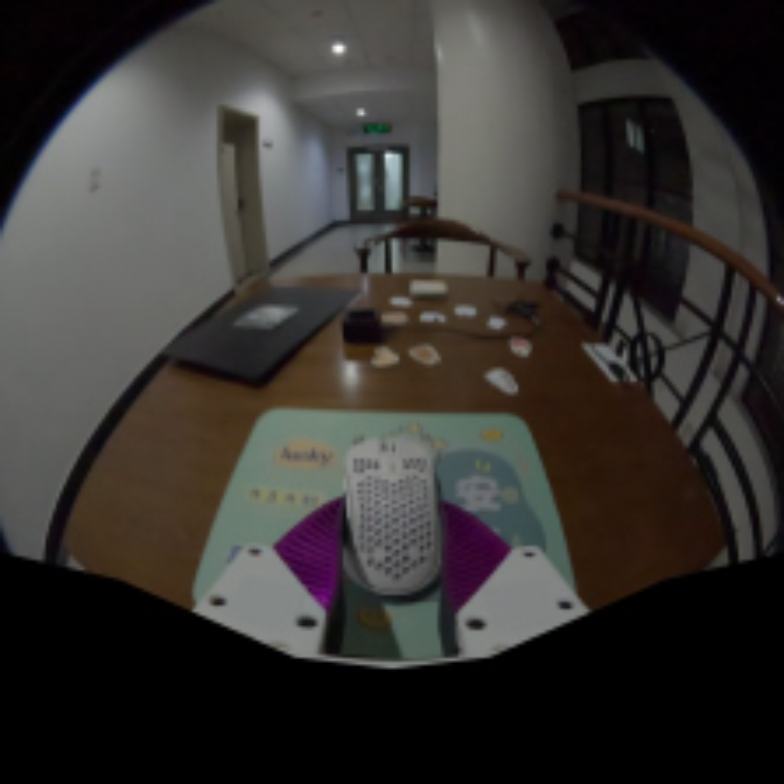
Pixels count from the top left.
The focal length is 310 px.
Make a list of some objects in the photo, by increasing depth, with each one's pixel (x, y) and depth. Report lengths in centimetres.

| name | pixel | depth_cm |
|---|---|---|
| sticker | [292, 498] | 21.7 |
| green mouse pad | [292, 460] | 24.7 |
| sticker | [302, 453] | 25.5 |
| sticker | [502, 379] | 34.2 |
| sticker | [425, 355] | 38.3 |
| sticker | [383, 355] | 38.3 |
| small black box | [362, 323] | 39.4 |
| sticker | [523, 348] | 40.2 |
| black laptop | [260, 334] | 41.4 |
| sticker | [267, 316] | 45.9 |
| small white box | [418, 288] | 53.9 |
| wooden chair | [446, 229] | 119.2 |

